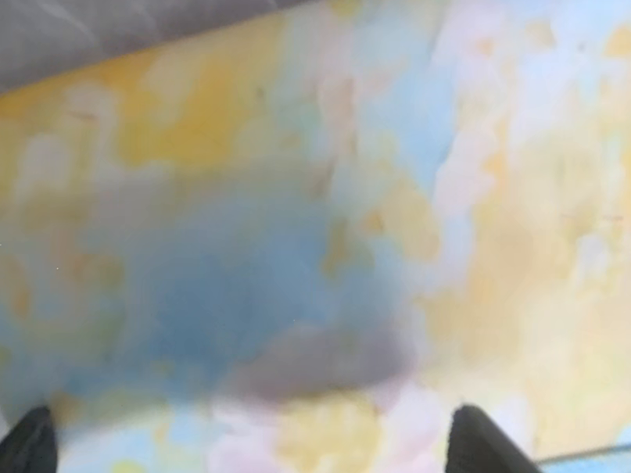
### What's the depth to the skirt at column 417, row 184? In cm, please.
10.5 centimetres.

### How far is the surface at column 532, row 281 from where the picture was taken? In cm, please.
11.9 centimetres.

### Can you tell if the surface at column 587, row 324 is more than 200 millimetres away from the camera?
No.

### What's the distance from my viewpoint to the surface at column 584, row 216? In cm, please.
11.7 centimetres.

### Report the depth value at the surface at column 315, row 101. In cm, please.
9.4 centimetres.

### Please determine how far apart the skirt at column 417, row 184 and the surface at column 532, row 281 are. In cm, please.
3.4 centimetres.

